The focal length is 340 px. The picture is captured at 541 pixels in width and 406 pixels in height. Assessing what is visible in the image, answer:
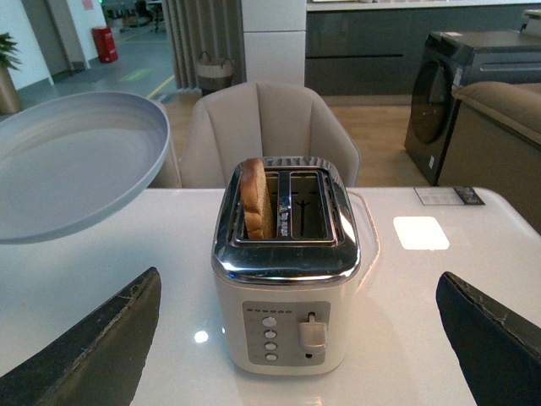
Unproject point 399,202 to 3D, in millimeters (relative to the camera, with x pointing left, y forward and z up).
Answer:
(-284, 740, 9)

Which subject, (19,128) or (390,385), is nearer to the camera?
(19,128)

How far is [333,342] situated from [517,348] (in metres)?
0.31

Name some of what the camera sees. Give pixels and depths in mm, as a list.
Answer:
- bread (253, 199): 366 mm

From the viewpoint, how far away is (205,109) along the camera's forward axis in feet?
2.96

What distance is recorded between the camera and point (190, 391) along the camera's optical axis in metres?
0.40

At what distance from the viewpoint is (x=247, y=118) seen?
0.94m

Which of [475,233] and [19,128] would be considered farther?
[475,233]

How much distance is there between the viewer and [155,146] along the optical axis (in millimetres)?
334

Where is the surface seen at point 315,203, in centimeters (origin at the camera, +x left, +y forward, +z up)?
(-6.5, 48.1, 0.5)

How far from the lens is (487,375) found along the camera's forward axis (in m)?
0.08

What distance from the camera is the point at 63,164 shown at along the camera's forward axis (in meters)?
0.34

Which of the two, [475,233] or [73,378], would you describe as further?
[475,233]

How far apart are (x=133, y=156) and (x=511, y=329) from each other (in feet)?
1.09

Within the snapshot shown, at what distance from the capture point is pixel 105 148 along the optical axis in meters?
0.35

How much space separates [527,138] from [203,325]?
1.49 metres

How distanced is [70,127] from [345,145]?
0.71m

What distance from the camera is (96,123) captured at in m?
0.37
